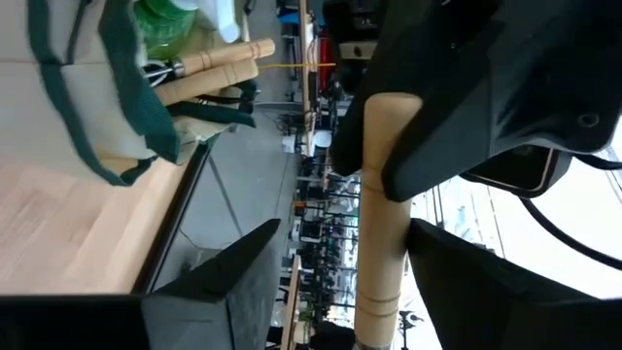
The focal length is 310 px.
offset from gripper axis to the pale wooden tool handle at <392, 107> (meters)	0.011 to the right and 0.043 up
the pale wooden tool handle at <392, 107> distance from viewpoint (meters)	0.086
